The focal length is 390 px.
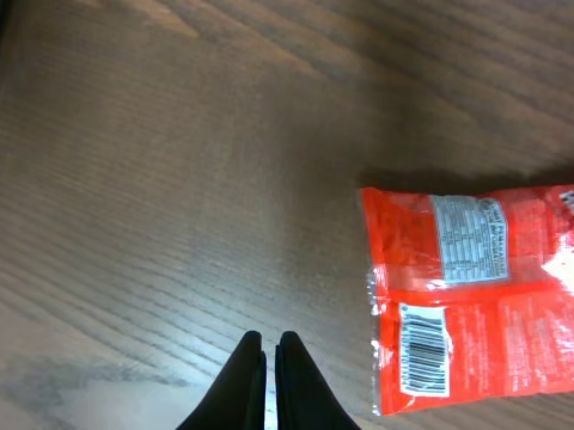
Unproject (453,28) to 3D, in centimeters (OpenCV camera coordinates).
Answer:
(9.1, -10.3, 21.6)

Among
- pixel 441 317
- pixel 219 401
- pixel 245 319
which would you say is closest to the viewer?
pixel 219 401

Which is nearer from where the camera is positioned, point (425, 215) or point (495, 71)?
point (425, 215)

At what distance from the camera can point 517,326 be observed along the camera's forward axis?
0.179 metres

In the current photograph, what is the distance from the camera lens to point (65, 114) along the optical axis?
0.214m

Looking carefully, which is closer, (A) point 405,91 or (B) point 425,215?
(B) point 425,215

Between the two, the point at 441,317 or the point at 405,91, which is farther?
the point at 405,91

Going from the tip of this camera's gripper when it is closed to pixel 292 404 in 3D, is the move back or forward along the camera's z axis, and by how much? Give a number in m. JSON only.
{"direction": "back", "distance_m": 0.033}

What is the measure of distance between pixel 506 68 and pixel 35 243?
27.7 cm

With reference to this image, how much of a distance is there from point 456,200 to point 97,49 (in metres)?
0.211

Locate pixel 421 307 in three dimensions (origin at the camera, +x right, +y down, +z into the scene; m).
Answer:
(0.062, 0.043, 0.184)

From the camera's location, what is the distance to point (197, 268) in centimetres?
20.9

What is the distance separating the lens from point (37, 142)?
21.3 cm

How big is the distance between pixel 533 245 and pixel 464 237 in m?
0.030

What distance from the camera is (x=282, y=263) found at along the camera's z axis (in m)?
0.209

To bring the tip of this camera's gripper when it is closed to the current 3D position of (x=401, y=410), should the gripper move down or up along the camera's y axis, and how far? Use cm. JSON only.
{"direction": "down", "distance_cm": 6.1}

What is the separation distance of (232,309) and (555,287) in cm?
15.3

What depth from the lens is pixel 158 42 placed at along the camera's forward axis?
0.217 metres

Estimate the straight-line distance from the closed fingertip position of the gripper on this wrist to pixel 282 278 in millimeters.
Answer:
114

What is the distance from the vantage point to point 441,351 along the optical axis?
0.594 ft

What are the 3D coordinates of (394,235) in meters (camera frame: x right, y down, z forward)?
(0.051, 0.010, 0.190)

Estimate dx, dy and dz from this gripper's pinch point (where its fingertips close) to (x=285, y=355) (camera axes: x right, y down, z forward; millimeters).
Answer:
(5, -5, -17)

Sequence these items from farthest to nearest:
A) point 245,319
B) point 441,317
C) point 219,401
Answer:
point 245,319 → point 441,317 → point 219,401

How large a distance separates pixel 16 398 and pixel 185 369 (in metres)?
0.097

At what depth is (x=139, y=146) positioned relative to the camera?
213 millimetres

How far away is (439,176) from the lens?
212 mm

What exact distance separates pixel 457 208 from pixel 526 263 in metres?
0.038
